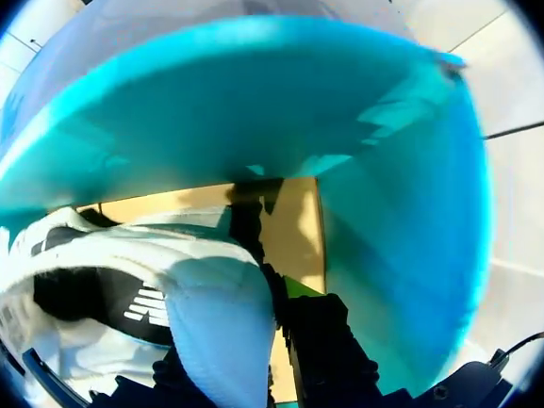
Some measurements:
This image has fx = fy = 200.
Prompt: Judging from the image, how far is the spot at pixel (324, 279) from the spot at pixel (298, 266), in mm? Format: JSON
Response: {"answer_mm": 28}

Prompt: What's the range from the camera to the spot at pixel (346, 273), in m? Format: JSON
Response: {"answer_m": 0.119}

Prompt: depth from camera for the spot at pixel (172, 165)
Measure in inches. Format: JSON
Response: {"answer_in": 3.5}

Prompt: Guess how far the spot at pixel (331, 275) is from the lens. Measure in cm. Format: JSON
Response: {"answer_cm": 14.8}

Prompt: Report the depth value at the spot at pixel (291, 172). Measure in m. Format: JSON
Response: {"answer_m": 0.139}

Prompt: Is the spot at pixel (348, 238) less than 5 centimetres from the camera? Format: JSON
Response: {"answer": false}

